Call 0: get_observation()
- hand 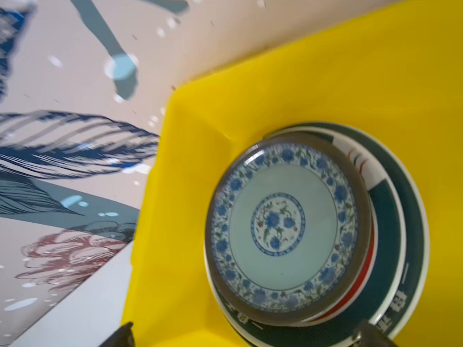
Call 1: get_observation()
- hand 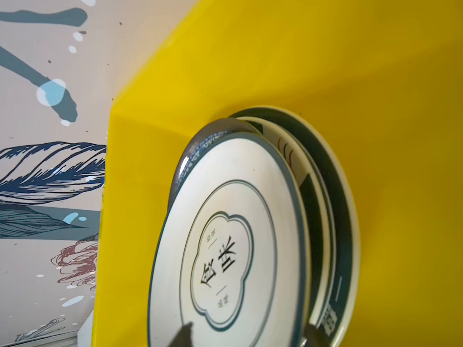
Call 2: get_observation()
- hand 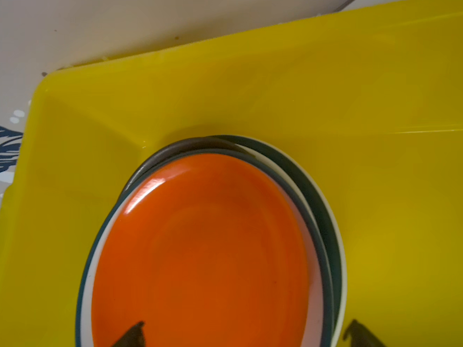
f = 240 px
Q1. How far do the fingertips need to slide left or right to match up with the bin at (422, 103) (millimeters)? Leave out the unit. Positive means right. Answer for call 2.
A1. 102

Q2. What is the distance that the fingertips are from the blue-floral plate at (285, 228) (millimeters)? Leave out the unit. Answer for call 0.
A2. 125

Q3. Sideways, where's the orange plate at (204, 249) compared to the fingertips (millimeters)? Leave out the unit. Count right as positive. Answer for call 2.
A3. -29

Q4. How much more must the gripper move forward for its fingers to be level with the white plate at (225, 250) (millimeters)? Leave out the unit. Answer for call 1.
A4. 68

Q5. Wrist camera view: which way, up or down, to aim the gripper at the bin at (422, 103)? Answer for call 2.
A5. up

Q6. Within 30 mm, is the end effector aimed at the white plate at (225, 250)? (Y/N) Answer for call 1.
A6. Y.

